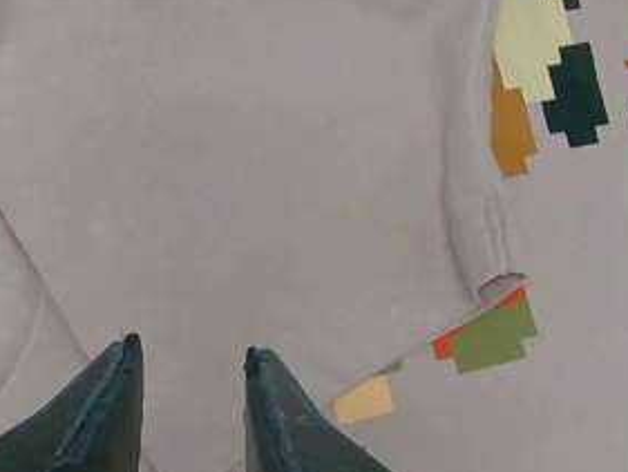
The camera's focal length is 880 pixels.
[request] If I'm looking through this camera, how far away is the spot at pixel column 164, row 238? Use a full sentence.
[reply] The z-distance from the camera to the spot at pixel column 164, row 238 is 0.300 m.
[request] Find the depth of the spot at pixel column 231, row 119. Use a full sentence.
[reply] The spot at pixel column 231, row 119 is at a depth of 0.313 m.
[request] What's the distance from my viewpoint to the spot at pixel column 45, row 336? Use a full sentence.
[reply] By my estimate, the spot at pixel column 45, row 336 is 0.284 m from the camera.
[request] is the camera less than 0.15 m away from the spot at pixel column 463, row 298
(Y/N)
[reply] N.
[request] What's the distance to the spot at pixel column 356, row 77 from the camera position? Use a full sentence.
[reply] The scene depth at the spot at pixel column 356, row 77 is 0.332 m.
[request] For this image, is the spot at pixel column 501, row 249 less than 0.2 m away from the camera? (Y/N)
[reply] N.
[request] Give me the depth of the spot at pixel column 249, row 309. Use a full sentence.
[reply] Seen from the camera, the spot at pixel column 249, row 309 lies at a depth of 0.305 m.
